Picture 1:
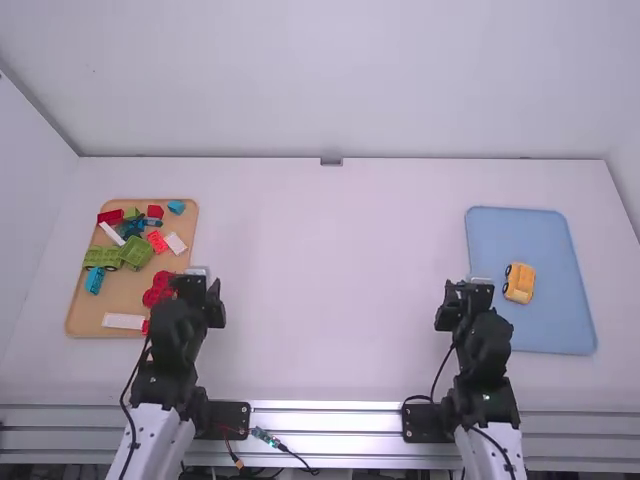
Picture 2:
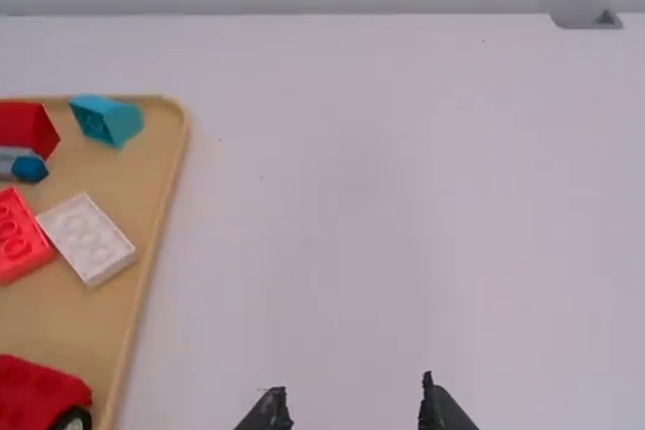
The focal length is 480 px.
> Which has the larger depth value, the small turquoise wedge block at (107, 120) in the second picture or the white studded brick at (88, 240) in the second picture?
That would be the small turquoise wedge block.
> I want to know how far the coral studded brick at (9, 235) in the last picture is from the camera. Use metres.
About 0.278 meters.
